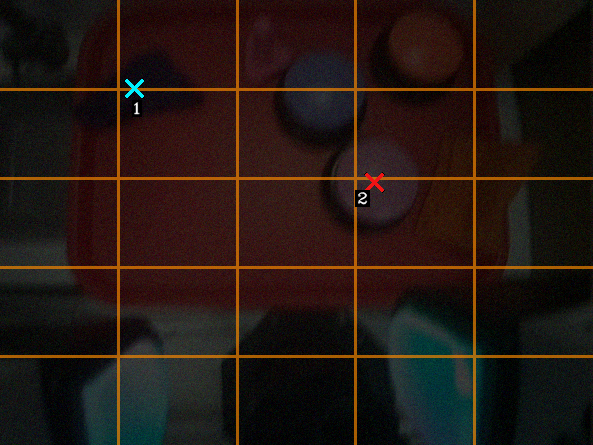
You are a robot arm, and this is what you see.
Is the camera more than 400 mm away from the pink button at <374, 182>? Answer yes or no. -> no
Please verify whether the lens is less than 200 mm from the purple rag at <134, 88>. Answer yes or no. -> no
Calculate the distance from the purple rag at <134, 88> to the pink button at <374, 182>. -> Roughly 235 mm.
